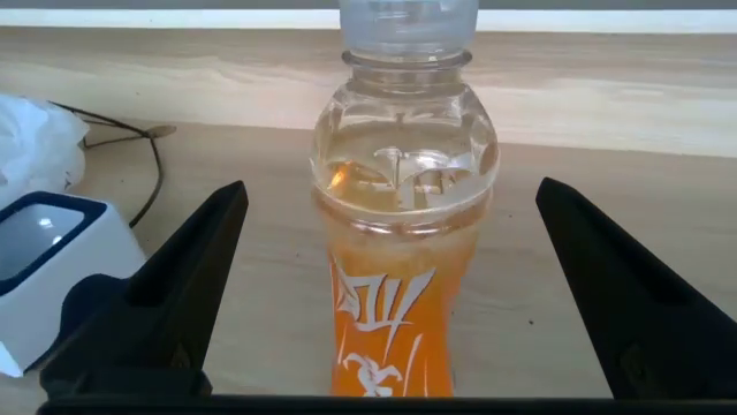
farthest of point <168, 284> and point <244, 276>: point <244, 276>
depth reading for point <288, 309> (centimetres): 28.9
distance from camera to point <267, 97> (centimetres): 54.3
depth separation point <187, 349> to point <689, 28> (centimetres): 23.2
